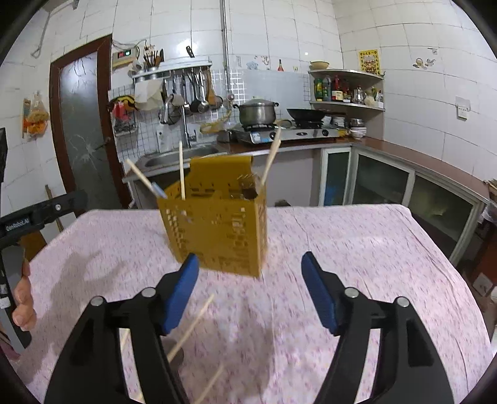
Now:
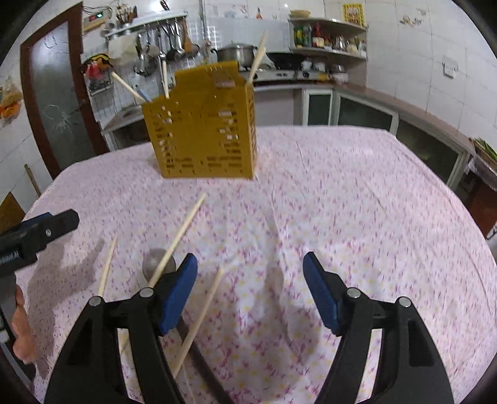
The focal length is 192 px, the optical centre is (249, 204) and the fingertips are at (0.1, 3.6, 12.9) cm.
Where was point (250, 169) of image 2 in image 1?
[257, 270]
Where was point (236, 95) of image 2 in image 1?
[247, 207]
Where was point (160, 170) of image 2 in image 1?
[174, 254]
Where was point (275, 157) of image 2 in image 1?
[284, 253]
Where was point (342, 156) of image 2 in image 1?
[349, 250]
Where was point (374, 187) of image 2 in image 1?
[374, 289]
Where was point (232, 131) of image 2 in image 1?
[242, 239]
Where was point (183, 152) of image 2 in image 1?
[195, 247]
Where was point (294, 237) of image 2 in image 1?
[286, 343]
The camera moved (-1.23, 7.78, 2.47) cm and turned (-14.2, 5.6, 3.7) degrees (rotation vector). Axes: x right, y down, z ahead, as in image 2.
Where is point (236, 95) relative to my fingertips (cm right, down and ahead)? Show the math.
In image 1: (247, 207)
Lens distortion: too large to triangulate
Depth ≈ 19.9 cm
Right of the camera ≈ -1.4 cm
Down from the camera ≈ -12.7 cm
From the fingertips = (right, down, depth) - fingertips = (-1.4, -12.7, 19.9) - (0.1, 3.6, 12.9) = (-1.5, -16.3, 7.0) cm
Would closing now pinch that exact spot? no
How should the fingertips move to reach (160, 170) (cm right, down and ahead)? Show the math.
In image 1: (174, 254)
Lens distortion: too large to triangulate
Depth ≈ 28.7 cm
Right of the camera ≈ -14.5 cm
Down from the camera ≈ -5.5 cm
From the fingertips = (right, down, depth) - fingertips = (-14.5, -5.5, 28.7) - (0.1, 3.6, 12.9) = (-14.6, -9.1, 15.8) cm
Would closing now pinch that exact spot? no
